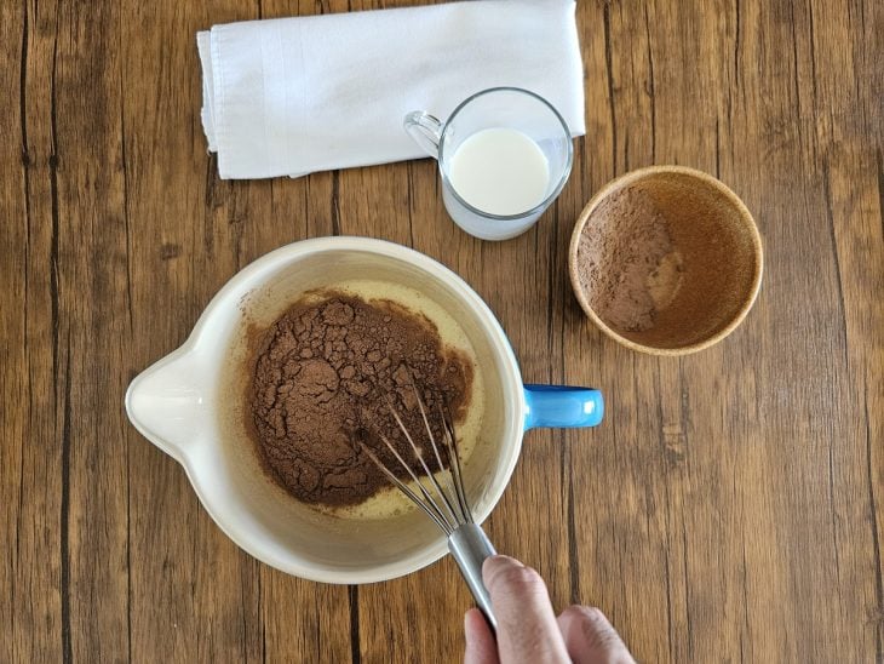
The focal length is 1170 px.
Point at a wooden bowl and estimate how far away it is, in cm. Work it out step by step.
Location: (665, 261)
Edges: (570, 241), (759, 280)
Span in the image = sqrt((759 - 570)^2 + (280 - 241)^2) = 193 px
True span: about 12.0 cm
Distance = focal length * true span / span in the image = 1170 * 12.0 / 193 = 72.7 cm
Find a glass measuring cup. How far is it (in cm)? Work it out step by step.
Location: (495, 118)
Edges: (406, 130), (569, 170)
Span in the image = sqrt((569 - 406)^2 + (170 - 130)^2) = 168 px
True span: about 10.2 cm
Distance = focal length * true span / span in the image = 1170 * 10.2 / 168 = 71.0 cm
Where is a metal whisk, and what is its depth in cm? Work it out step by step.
Location: (443, 498)
Edges: (388, 399), (497, 627)
Span in the image = sqrt((497 - 388)^2 + (627 - 399)^2) = 253 px
True span: about 13.7 cm
Distance = focal length * true span / span in the image = 1170 * 13.7 / 253 = 63.4 cm
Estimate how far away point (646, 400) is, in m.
0.736
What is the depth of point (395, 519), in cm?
68.9
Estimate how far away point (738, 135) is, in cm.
75.0
